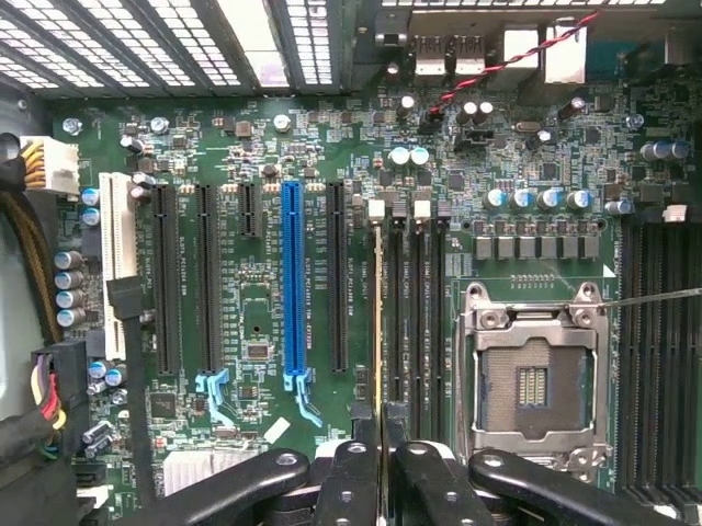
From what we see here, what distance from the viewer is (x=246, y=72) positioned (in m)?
0.180

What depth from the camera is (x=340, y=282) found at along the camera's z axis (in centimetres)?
20.1

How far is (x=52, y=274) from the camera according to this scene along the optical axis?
0.200m

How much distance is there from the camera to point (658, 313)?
209 mm

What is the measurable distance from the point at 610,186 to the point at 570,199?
0.022 metres

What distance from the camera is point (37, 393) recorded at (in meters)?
0.174

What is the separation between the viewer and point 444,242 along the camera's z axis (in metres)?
0.206

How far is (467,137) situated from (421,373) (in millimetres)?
113

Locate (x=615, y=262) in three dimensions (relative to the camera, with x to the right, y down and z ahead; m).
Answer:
(0.130, -0.003, 0.209)

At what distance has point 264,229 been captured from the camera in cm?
20.7

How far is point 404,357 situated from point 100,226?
15.6 cm

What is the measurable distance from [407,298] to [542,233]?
7.2 centimetres

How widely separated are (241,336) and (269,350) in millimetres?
15

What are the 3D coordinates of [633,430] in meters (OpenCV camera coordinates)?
(0.140, 0.080, 0.212)

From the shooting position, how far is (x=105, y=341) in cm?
19.5

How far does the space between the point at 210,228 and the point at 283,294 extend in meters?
0.046

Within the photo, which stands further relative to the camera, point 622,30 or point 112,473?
point 112,473

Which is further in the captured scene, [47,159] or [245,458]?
[245,458]

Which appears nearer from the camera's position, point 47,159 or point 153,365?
point 47,159

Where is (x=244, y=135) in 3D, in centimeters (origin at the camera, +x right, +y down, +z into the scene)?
(-5.0, -6.3, 20.3)

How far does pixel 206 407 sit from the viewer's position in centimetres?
21.0
